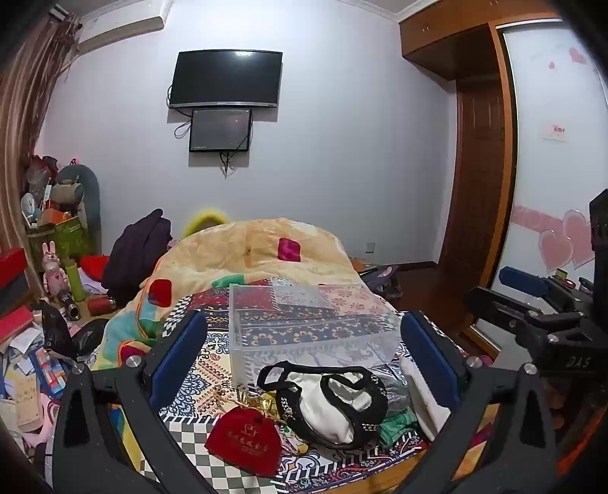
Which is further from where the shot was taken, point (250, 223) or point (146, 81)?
point (146, 81)

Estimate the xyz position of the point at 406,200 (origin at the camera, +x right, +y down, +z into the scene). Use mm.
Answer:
(911, -402, 1918)

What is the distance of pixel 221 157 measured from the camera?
4.630 feet

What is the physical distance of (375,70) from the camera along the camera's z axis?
1451 millimetres

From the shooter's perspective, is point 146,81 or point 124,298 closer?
point 124,298

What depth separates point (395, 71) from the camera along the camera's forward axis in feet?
4.88

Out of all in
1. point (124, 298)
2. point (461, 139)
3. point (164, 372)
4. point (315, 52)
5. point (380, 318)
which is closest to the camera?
point (164, 372)

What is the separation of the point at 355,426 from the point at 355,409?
2.0cm

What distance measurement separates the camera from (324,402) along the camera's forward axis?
199 mm

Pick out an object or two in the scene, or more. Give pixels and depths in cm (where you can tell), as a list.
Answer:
- dark garment [137,247]: 70.4 cm
- red drawstring pouch [245,443]
- wooden wardrobe [483,182]: 154.3 cm
- empty clear plastic box [304,323]
- yellow patterned quilt [243,251]: 78.2 cm
- patterned bedspread [213,372]: 27.4 cm

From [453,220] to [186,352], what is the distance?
7.957 feet

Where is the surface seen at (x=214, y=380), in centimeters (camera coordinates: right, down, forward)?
(-12.2, 18.3, 26.0)

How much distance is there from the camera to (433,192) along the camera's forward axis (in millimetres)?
1977

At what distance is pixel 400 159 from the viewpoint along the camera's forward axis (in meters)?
1.77

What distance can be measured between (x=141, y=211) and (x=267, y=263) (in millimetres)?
1228

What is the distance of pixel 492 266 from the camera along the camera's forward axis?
3.255ft

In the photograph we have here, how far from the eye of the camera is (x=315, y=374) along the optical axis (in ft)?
0.81

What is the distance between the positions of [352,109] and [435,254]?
168.1cm
